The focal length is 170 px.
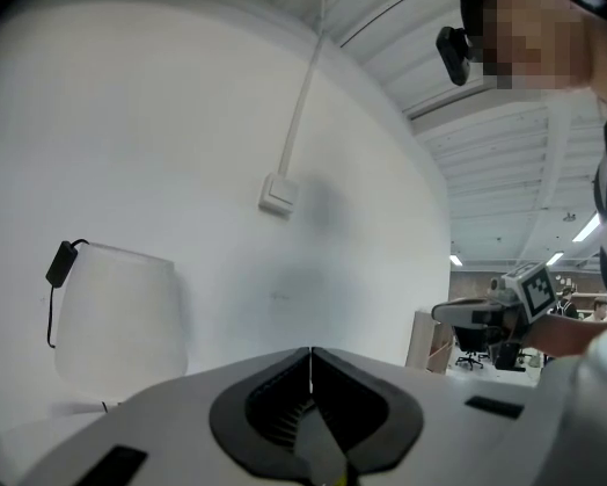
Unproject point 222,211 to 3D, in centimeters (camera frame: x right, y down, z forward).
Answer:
(-19.3, -7.8, 40.4)

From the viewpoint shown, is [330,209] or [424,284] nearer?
[330,209]

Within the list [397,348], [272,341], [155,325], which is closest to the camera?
[155,325]

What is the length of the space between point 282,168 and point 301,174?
7.1 cm

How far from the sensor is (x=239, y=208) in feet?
1.404

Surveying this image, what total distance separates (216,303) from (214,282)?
0.162 feet

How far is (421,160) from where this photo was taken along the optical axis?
49.54 inches

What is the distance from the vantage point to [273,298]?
453 millimetres

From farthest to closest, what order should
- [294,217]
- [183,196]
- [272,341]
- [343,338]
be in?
1. [343,338]
2. [294,217]
3. [272,341]
4. [183,196]

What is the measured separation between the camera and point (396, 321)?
2.661 feet

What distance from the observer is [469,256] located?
3.899 m

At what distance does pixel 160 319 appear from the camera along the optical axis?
0.590ft

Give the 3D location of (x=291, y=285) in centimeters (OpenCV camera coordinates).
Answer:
(-3.5, 12.2, 48.7)

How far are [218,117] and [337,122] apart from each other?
49.1cm

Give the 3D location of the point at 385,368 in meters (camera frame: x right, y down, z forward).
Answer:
(0.040, 0.060, 0.067)

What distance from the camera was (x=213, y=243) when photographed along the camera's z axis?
38.6 cm

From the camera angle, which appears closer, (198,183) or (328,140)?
(198,183)

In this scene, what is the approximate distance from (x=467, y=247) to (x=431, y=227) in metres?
3.837

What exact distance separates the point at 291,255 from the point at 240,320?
0.222m

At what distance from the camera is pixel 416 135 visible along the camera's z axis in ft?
3.982

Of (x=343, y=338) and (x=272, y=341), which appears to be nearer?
(x=272, y=341)

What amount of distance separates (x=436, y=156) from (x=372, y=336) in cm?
196.4

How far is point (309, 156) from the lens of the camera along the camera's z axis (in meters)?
0.571
